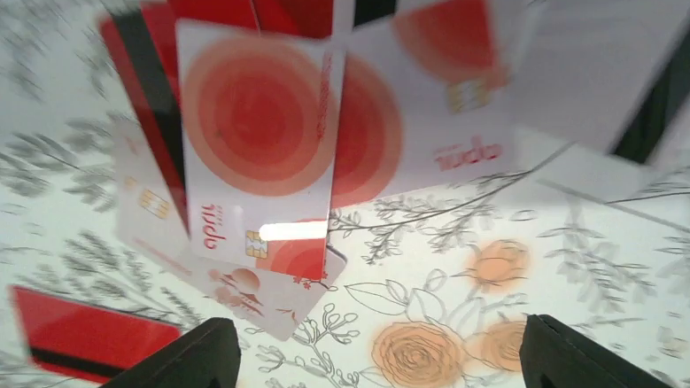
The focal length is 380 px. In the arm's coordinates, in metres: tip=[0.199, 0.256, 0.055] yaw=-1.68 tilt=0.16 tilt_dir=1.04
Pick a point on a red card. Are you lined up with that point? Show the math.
Red card: at (89, 341)
Going straight down, the gripper lands at: (404, 246)
Offset right in the picture ≈ -0.158 m
Offset up in the picture ≈ -0.064 m
Picture right, in the arm's axes = (cos(yaw), sin(yaw)) = (cos(-1.68), sin(-1.68)) = (-0.109, -0.994)
Picture up, in the arm's axes = (-sin(yaw), cos(yaw)) = (0.994, -0.109)
Move = offset right * picture right + offset up * picture up = -0.158 * (-0.109, -0.994) + (-0.064) * (0.994, -0.109) = (-0.046, 0.164) m
Goal = tip + move = (0.199, 0.256) + (-0.046, 0.164) = (0.153, 0.420) m
Distance to move = sqrt((-0.046)^2 + 0.164^2) = 0.170 m
Lined up (within 0.02 m)? 0.170 >= 0.02, so no
